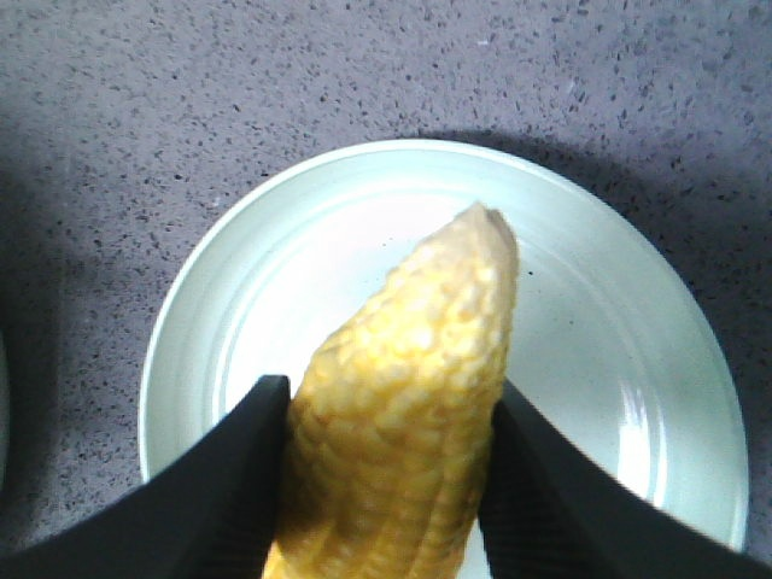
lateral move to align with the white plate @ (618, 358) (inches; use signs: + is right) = +2.8
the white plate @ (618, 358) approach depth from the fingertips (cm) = 5.8
